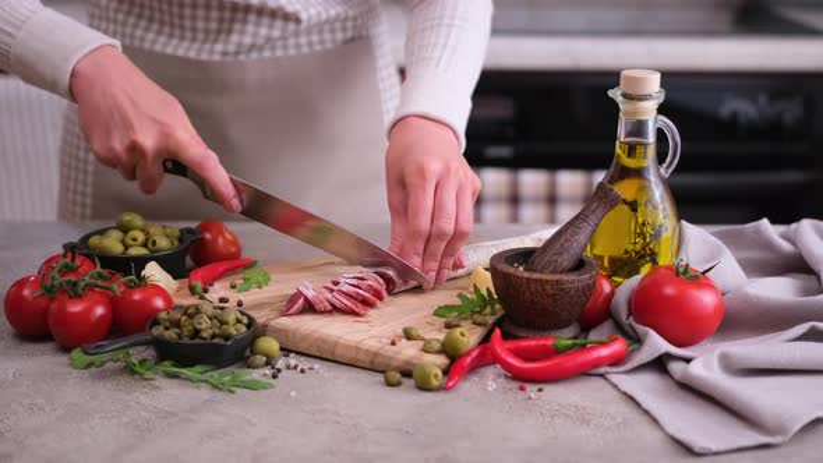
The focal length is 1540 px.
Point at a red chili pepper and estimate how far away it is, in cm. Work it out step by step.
Location: (515, 347)
Opposite edges: (449, 368), (601, 340)
Size in pixels = √((601 - 449)² + (368 - 340)²) = 155 px
True size ≈ 13.3 cm
Depth = focal length · true size / size in pixels = 1540 · 13.3 / 155 = 132.1 cm
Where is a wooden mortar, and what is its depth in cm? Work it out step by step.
Location: (540, 290)
Opposite edges: (493, 281), (587, 300)
Size in pixels = √((587 - 493)² + (300 - 281)²) = 96 px
True size ≈ 8.4 cm
Depth = focal length · true size / size in pixels = 1540 · 8.4 / 96 = 134.8 cm
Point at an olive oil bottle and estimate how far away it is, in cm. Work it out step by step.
Location: (639, 184)
Opposite edges: (631, 276), (645, 70)
Size in pixels = √((645 - 631)² + (276 - 70)²) = 206 px
True size ≈ 19.1 cm
Depth = focal length · true size / size in pixels = 1540 · 19.1 / 206 = 142.8 cm
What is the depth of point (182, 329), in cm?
132.3
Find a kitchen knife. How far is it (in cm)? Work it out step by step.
Location: (306, 226)
Opposite edges: (163, 162), (428, 282)
Size in pixels = √((428 - 163)² + (282 - 162)²) = 291 px
True size ≈ 28.5 cm
Depth = focal length · true size / size in pixels = 1540 · 28.5 / 291 = 150.8 cm
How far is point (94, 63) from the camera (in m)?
1.513
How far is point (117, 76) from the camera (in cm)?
149.7
